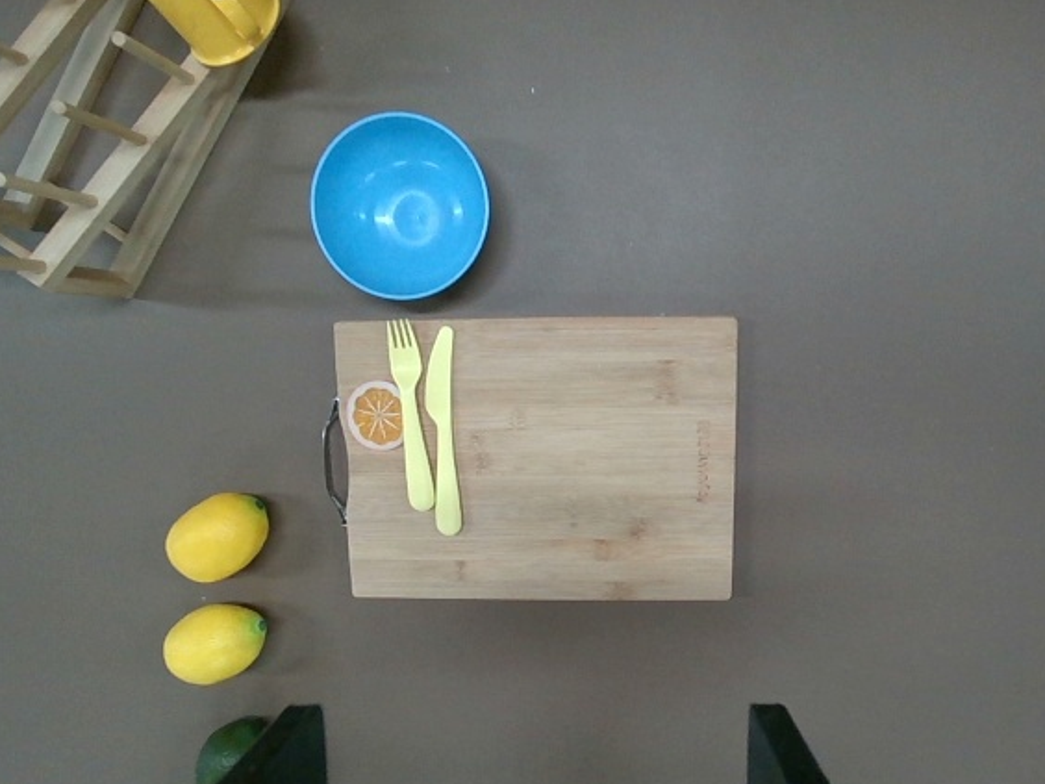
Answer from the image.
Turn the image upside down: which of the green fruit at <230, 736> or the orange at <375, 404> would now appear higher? the green fruit
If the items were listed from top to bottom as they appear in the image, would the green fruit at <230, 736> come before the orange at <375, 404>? no
